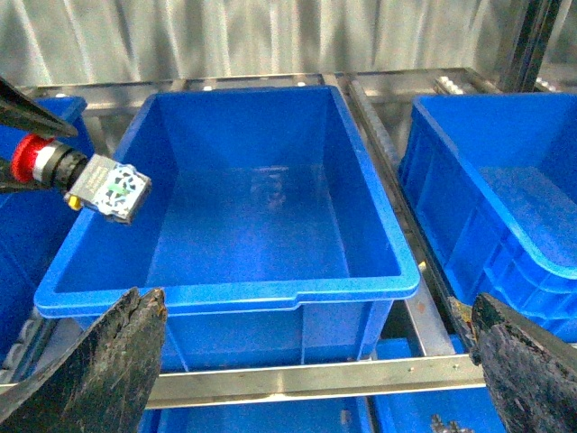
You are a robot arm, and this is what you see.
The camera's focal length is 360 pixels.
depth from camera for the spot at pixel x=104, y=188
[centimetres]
Around 23.3 centimetres.
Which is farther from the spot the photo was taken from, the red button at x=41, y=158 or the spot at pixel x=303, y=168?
The spot at pixel x=303, y=168.
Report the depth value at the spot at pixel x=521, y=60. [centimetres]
Around 90.8 centimetres.
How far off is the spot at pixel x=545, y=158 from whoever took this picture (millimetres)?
Around 734 millimetres.
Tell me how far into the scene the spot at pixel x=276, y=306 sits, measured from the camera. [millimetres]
Around 315 millimetres.
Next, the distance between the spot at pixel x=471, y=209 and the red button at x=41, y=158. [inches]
Around 17.4 inches.
